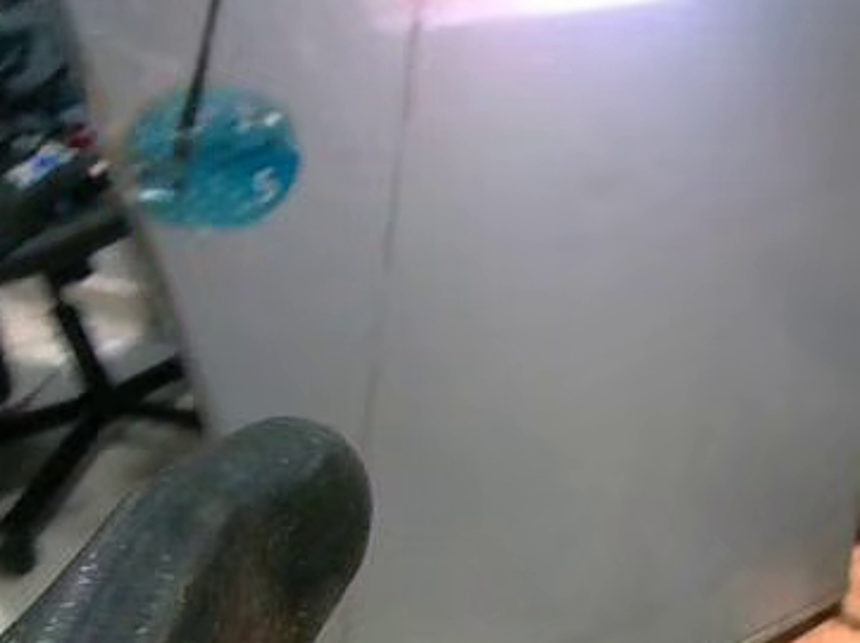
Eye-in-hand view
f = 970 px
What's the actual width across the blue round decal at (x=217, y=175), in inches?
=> That'd be about 2.9 inches.
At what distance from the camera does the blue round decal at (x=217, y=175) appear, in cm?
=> Somewhere near 43.2 centimetres.
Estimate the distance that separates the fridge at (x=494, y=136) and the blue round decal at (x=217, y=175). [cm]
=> Around 13.9 centimetres.
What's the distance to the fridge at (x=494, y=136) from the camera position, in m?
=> About 0.494 metres from the camera.
